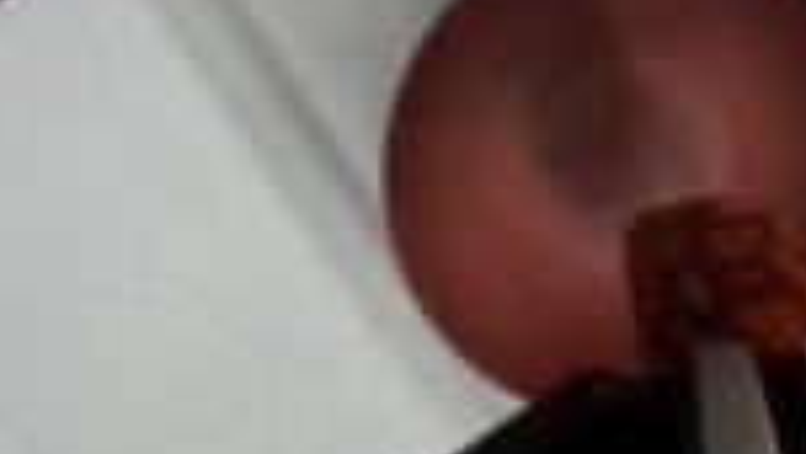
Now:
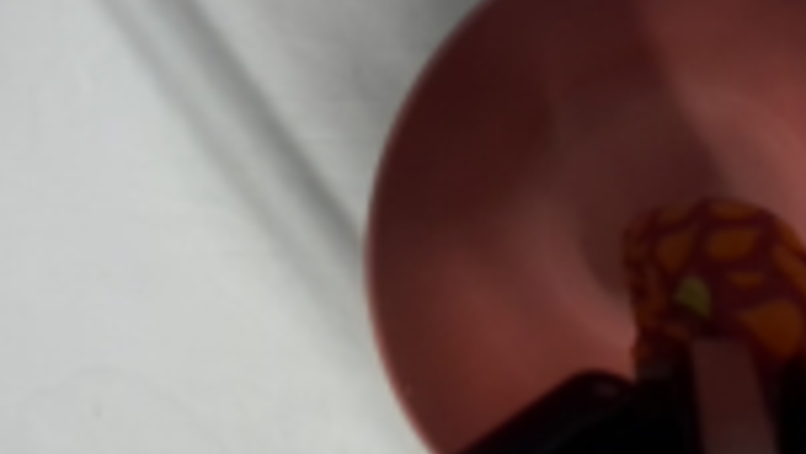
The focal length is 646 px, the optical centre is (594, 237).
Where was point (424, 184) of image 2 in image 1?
[423, 120]
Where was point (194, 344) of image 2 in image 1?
[228, 255]
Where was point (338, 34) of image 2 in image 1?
[354, 5]
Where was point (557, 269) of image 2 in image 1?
[525, 198]
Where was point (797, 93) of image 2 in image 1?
[713, 62]
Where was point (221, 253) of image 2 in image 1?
[253, 180]
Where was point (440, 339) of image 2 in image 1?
[433, 242]
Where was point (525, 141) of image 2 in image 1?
[501, 94]
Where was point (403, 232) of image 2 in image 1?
[407, 155]
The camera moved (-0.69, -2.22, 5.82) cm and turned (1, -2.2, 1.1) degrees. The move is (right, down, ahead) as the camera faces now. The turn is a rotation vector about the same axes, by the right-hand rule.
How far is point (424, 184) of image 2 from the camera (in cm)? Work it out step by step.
Same point in image 1: (423, 120)
Lens distortion: small
Corrected for the turn = (423, 120) rotated by (-1, 2.2, -1.1) degrees = (448, 136)
Disparity in y = 136 − 184 = -48 px
Pixels from centre = 136 − 237 = -101 px
Depth = (focal length × move down − pixels from centre × move ahead) ÷ disparity = (646 × (-2.22) − (-101) × 5.82) ÷ (-48) = (-1434.12 − (-587.82)) ÷ (-48) = -846.3 ÷ (-48) = 17.6 cm
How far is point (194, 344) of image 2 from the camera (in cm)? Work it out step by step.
Same point in image 1: (228, 255)
Lens distortion: small
Corrected for the turn = (228, 255) rotated by (-1, 2.2, -1.1) degrees = (260, 272)
Disparity in y = 272 − 344 = -72 px
Pixels from centre = 272 − 237 = 35 px
Depth = (focal length × move down − pixels from centre × move ahead) ÷ disparity = (646 × (-2.22) − 35 × 5.82) ÷ (-72) = (-1434.12 − 203.7) ÷ (-72) = -1637.82 ÷ (-72) = 22.7 cm
